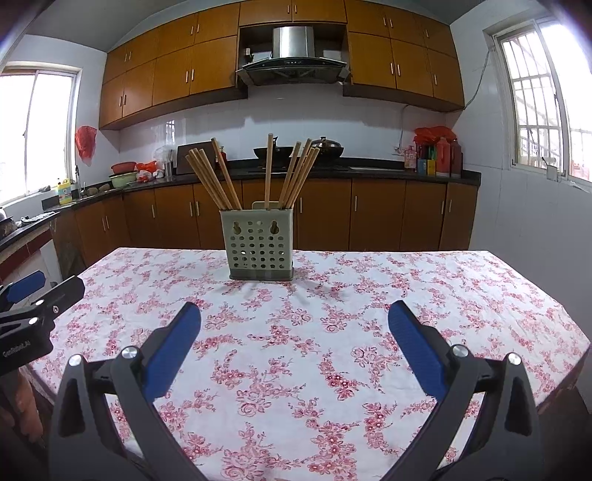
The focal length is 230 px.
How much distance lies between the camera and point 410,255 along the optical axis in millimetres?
547

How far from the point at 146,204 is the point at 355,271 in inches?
69.88

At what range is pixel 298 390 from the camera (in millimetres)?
212

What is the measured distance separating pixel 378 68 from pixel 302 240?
1541mm

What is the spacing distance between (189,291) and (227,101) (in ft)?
6.67

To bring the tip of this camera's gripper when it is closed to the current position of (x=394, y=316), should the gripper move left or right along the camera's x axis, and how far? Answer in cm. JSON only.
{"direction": "right", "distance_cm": 5.0}

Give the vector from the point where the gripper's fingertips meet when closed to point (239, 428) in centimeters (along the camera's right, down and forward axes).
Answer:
(-5.5, 14.7, 3.3)

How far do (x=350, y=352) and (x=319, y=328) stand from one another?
6.3 cm

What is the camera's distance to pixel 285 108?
181.8 centimetres

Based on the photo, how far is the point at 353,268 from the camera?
48.6 cm

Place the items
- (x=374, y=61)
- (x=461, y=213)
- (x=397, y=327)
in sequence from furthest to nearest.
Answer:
(x=461, y=213), (x=374, y=61), (x=397, y=327)

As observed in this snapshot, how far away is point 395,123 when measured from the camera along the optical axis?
1810 mm

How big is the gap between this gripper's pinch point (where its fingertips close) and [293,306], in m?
0.24

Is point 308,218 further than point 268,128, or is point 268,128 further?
point 268,128

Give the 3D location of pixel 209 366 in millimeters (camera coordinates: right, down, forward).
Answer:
(-106, 155, 236)

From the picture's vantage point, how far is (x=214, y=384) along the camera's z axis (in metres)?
0.21

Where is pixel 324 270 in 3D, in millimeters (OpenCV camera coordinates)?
(62, 61, 479)

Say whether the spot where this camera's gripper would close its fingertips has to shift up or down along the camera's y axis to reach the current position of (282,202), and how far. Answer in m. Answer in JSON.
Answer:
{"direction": "up", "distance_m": 0.103}

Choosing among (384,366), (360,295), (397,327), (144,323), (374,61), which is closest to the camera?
(397,327)

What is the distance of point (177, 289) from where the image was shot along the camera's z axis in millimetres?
399

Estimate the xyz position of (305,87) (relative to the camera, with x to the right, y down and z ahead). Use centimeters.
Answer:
(9.6, -141.3, 174.3)

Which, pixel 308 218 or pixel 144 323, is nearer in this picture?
pixel 144 323

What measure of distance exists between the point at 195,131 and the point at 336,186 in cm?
149.2

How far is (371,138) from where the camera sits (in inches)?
73.89

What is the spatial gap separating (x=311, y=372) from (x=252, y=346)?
0.284 feet

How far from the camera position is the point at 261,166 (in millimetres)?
1889

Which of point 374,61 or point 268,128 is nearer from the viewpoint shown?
point 374,61
